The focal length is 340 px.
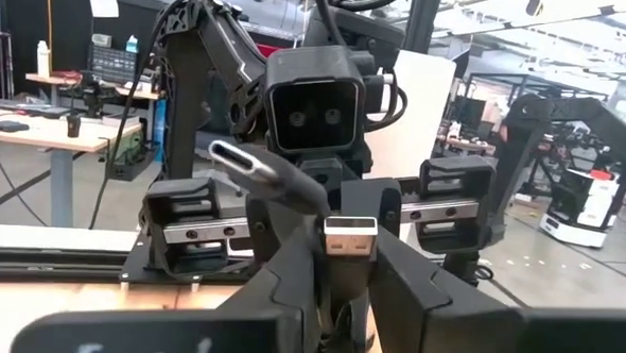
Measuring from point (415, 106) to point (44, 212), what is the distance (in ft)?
9.389

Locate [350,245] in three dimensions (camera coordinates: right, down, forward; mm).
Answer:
(9, 17, 85)

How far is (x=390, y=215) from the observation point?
173 mm

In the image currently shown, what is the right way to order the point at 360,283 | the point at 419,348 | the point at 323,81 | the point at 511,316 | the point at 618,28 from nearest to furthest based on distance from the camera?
1. the point at 511,316
2. the point at 419,348
3. the point at 360,283
4. the point at 323,81
5. the point at 618,28

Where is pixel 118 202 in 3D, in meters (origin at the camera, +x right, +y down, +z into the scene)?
(-1.521, 0.203, 2.657)

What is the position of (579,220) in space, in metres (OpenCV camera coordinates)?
(2.956, 0.488, 3.764)

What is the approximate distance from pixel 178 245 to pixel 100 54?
4790 mm

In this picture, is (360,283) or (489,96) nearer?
(360,283)

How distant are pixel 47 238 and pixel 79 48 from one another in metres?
4.322

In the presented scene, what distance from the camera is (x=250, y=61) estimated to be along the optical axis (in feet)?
1.223

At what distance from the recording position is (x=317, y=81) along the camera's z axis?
171 millimetres

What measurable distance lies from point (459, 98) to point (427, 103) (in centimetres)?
477.9

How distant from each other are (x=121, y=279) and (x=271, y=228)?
484 mm

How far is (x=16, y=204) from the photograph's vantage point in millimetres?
2431

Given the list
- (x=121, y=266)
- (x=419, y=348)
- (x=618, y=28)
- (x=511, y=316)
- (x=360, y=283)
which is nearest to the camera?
(x=511, y=316)

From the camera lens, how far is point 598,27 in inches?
166.01

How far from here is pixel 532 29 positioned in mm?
4412

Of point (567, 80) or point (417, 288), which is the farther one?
point (567, 80)

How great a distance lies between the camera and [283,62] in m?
0.185

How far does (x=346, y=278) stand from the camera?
0.091 m

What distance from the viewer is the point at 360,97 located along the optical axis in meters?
0.177

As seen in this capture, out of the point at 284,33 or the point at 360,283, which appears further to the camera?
the point at 284,33

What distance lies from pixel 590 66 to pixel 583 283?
292.0 centimetres
